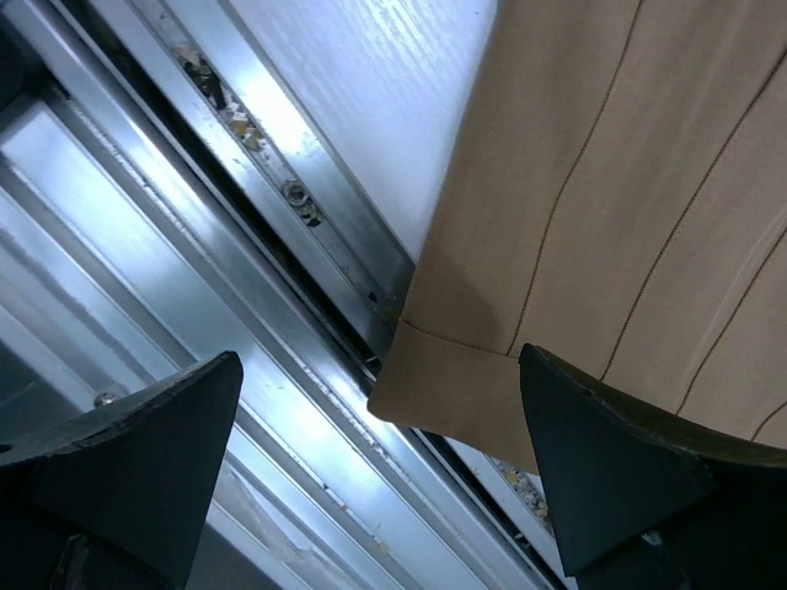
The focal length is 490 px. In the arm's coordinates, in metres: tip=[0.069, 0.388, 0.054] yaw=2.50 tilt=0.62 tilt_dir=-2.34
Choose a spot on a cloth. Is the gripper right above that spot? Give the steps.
Cloth: pixel (610, 220)
Going straight down, the gripper lands at: (374, 329)
Error right in the picture ≈ 0.083 m
Error up in the picture ≈ 0.039 m
Picture right, in the arm's axes = (cos(yaw), sin(yaw)) = (cos(2.50), sin(2.50)) = (-0.801, 0.598)
Picture up, in the arm's axes = (-sin(yaw), cos(yaw)) = (-0.598, -0.801)
Move = error right × picture right + error up × picture up = 0.083 × (-0.801, 0.598) + 0.039 × (-0.598, -0.801) = (-0.090, 0.018) m
Goal = tip + move = (0.069, 0.388) + (-0.090, 0.018) = (-0.021, 0.406) m
Distance to move = √((-0.090)² + 0.018²) = 0.092 m
Lined up (within 0.02 m)? 0.092 ≥ 0.02, so no
